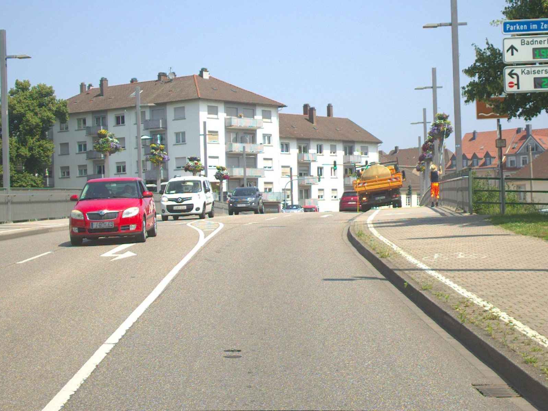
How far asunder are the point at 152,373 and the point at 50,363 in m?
1.02

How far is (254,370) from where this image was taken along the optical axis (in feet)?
31.1

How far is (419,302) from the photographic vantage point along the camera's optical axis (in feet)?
46.8

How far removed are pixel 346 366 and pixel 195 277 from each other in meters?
8.05

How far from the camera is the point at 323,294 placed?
15.2 meters

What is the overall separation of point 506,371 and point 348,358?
1.51 metres

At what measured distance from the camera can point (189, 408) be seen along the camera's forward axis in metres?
7.99

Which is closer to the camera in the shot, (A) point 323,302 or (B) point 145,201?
(A) point 323,302

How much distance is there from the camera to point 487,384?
29.3 feet

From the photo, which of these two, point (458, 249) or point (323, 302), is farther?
point (458, 249)

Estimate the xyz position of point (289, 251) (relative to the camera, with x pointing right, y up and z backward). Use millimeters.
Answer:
(310, -885, -22639)

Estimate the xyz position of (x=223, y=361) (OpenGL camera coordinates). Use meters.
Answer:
(-0.43, -1.33, -10.07)

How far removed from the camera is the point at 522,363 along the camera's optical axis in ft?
29.8

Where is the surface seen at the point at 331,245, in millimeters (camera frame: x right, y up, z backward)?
(1211, -841, -24867)

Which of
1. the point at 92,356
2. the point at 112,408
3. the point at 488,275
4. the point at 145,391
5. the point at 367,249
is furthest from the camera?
the point at 367,249

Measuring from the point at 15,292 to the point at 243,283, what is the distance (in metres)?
3.15

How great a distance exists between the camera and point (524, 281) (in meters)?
14.9

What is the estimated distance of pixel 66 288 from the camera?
1610 cm

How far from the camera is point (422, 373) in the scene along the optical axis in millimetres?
9484

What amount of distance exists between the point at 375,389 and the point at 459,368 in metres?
1.26

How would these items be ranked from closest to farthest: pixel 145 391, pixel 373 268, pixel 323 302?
pixel 145 391 < pixel 323 302 < pixel 373 268

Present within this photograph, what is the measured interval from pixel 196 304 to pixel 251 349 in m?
3.75

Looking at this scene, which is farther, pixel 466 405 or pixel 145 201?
pixel 145 201
